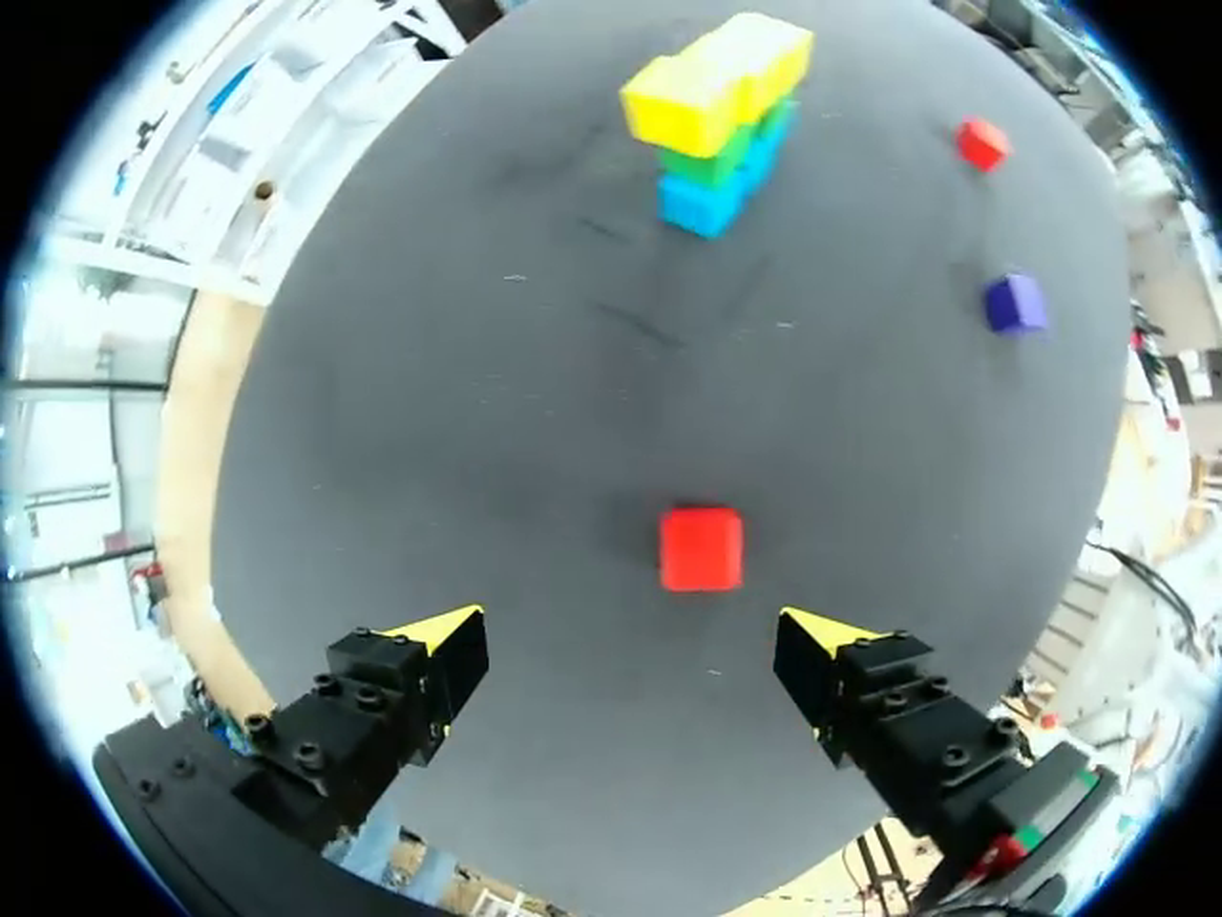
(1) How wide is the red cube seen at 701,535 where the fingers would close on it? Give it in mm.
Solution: Maybe 33 mm.
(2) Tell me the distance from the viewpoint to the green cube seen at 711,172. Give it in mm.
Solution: Depth: 132 mm.
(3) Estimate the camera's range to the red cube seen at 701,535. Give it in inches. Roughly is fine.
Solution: 6 in from the camera.
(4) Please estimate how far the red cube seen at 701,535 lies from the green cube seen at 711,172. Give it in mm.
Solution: The distance is about 152 mm.
